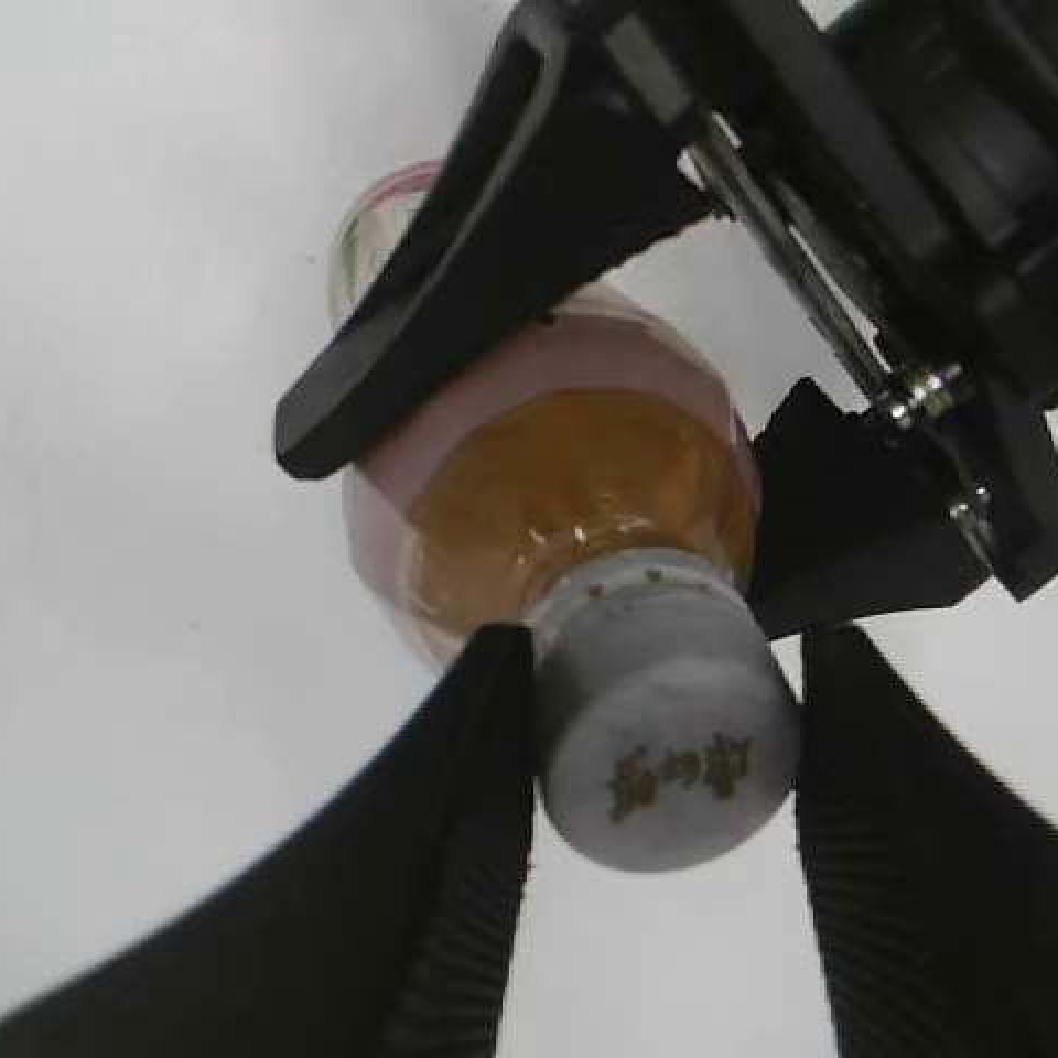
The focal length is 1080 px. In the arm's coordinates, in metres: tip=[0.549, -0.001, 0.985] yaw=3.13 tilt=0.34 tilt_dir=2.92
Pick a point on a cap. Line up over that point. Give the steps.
Cap: pixel (666, 748)
Where the gripper would land: (671, 715)
Gap right in the picture: about -0.004 m
Gap up in the picture: about 0.004 m
Picture right, in the arm's axes = (cos(yaw), sin(yaw)) = (cos(3.13), sin(3.13)) = (-1.000, 0.012)
Picture up, in the arm's axes = (-sin(yaw), cos(yaw)) = (-0.012, -1.000)
Move = gap right * picture right + gap up * picture up = -0.004 * (-1.000, 0.012) + 0.004 * (-0.012, -1.000) = (0.004, -0.004) m
Target = tip + move = (0.549, -0.001) + (0.004, -0.004) = (0.553, -0.005) m
Length of the move = sqrt(0.004^2 + (-0.004)^2) = 0.006 m
Lined up before the move (within 0.02 m)? 0.006 < 0.02, so yes
